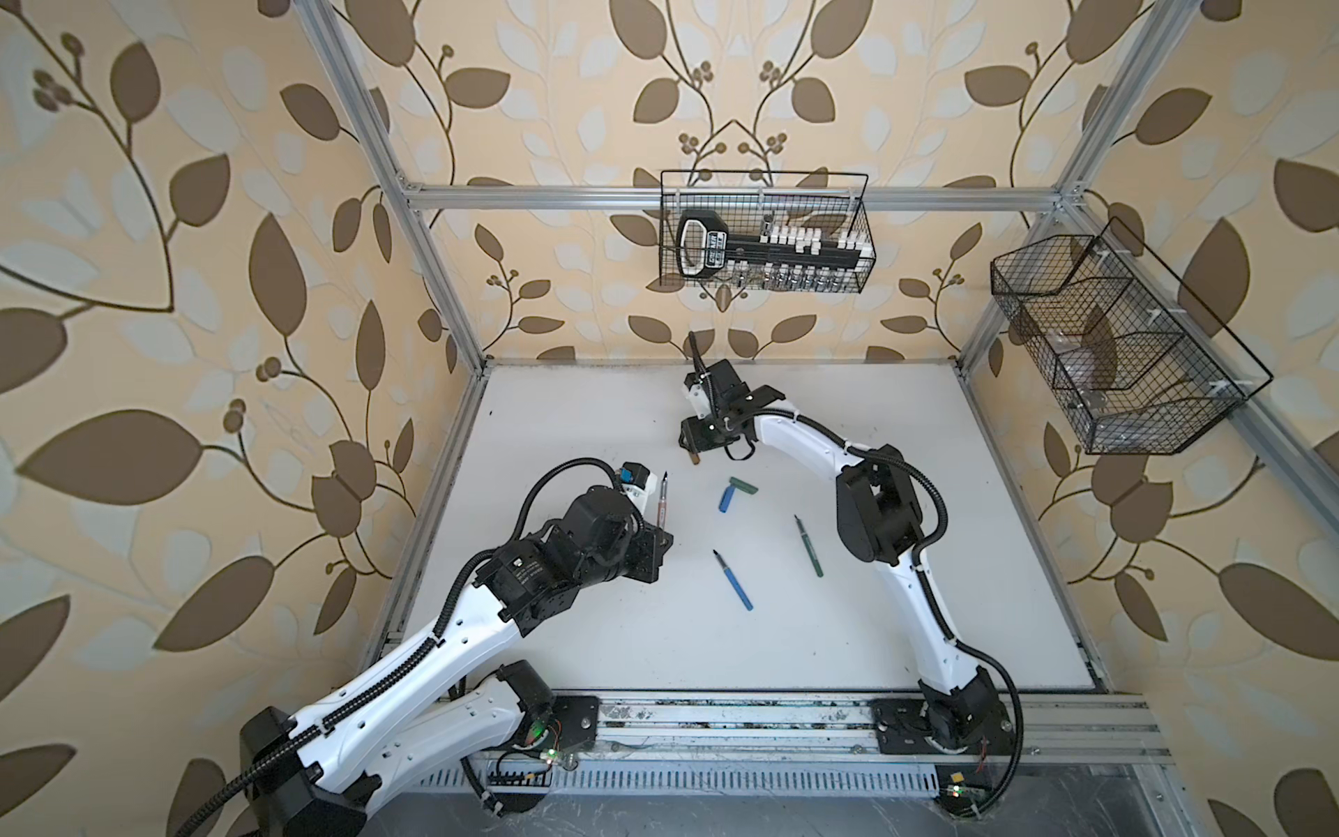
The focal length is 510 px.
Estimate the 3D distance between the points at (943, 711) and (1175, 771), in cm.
38.4
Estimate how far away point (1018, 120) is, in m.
0.845
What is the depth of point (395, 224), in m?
0.948
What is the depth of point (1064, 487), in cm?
94.9
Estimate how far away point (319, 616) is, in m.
0.760
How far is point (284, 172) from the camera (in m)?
0.694
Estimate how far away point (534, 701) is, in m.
0.647
